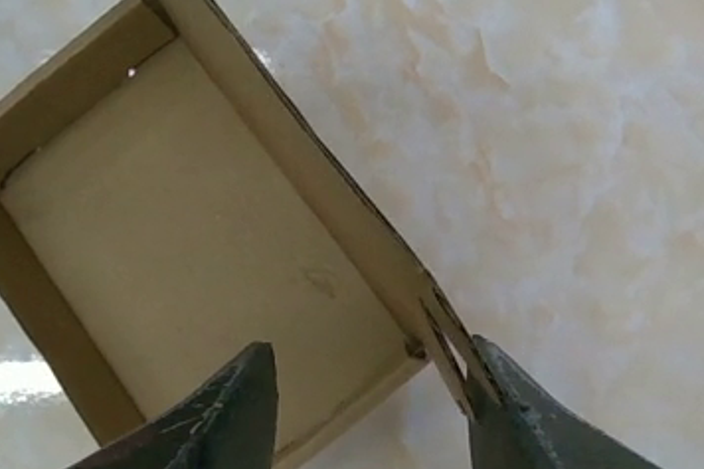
Side offset from my fingertips to the box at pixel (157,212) in centimeters? Round it. Just the number. Use signs: + is right.
Answer: -7
find the forward offset of the box from the fingertips along the approach axis
[centimeters] Round it. Just the number.
Answer: 9
